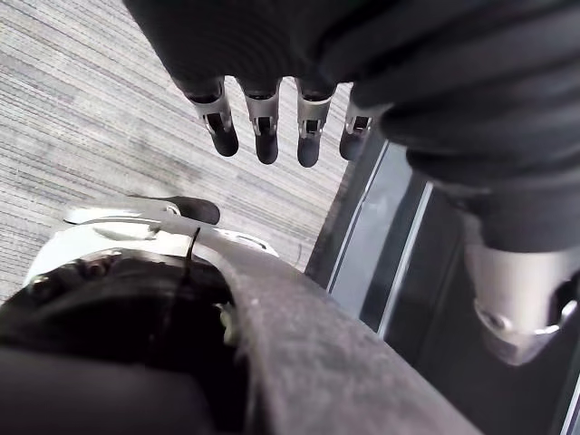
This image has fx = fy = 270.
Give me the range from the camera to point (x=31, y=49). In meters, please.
0.456
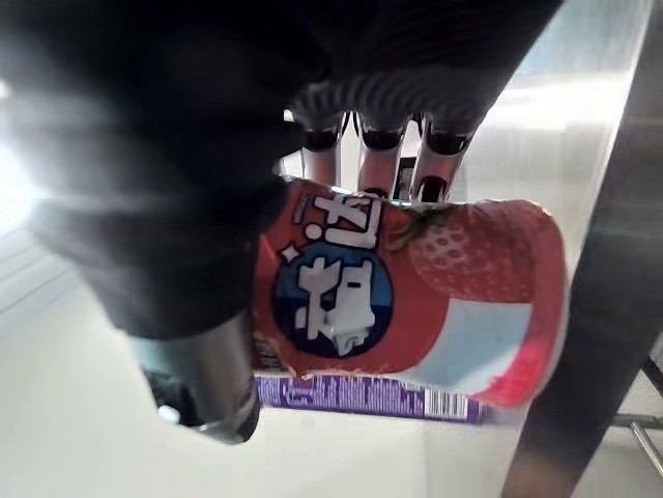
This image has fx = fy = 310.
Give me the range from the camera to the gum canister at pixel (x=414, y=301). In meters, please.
0.082
